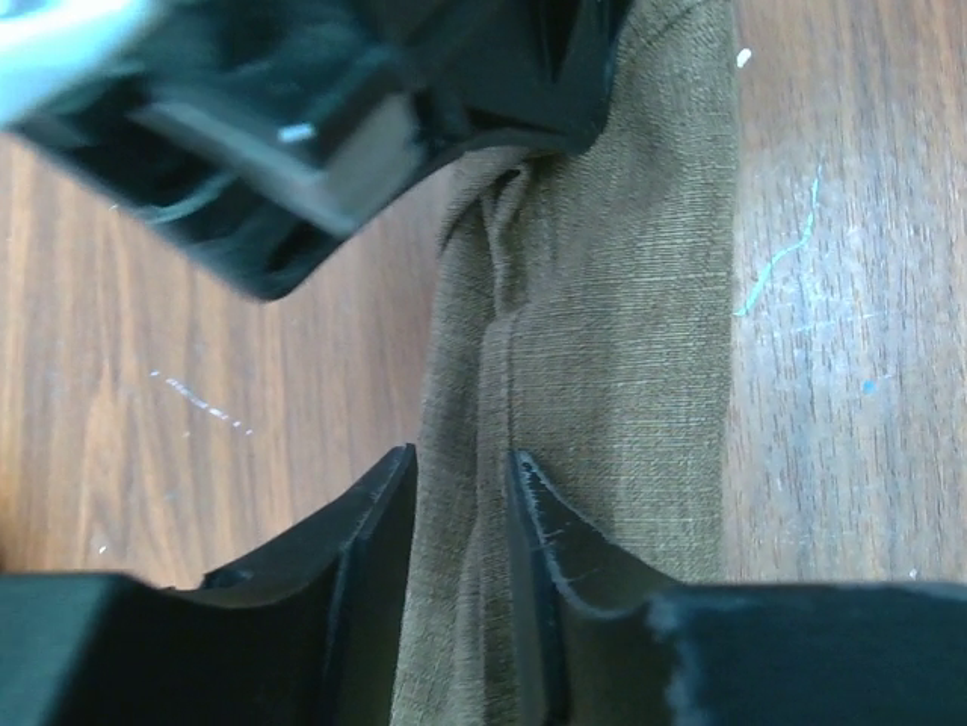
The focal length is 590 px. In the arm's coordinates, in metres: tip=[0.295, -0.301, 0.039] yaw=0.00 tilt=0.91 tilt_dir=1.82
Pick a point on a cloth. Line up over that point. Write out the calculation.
Cloth: at (579, 354)
Where the gripper would land: (490, 454)
Error right in the image ≈ 0.028 m
Error up in the image ≈ 0.028 m
Image right, in the arm's axes = (cos(yaw), sin(yaw)) = (cos(0.00), sin(0.00)) = (1.000, 0.000)
Image up, in the arm's axes = (-sin(yaw), cos(yaw)) = (0.000, 1.000)
Move = error right × image right + error up × image up = 0.028 × (1.000, 0.000) + 0.028 × (0.000, 1.000) = (0.028, 0.028) m
Target = tip + move = (0.295, -0.301) + (0.028, 0.028) = (0.323, -0.273) m
Distance to move = √(0.028² + 0.028²) = 0.040 m
Lined up to begin with (within 0.02 m)? 0.040 ≥ 0.02, so no
